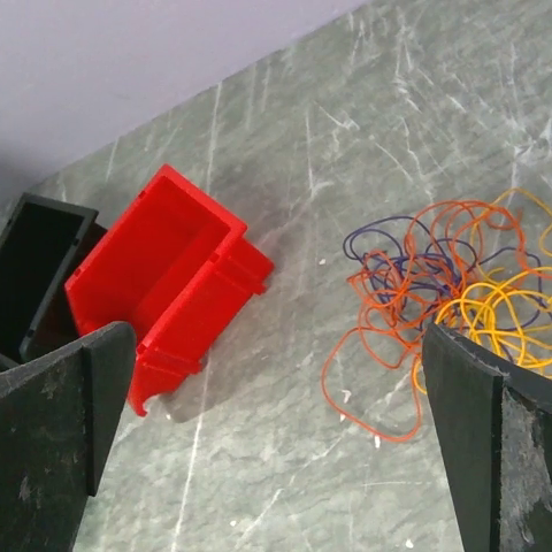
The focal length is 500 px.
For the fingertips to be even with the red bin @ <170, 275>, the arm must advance 0.237m.
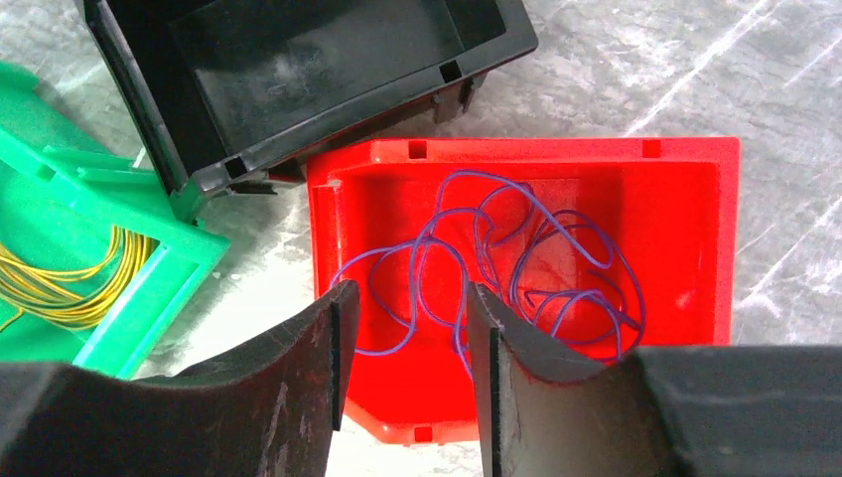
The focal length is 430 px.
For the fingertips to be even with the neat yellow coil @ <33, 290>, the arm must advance 0.048m.
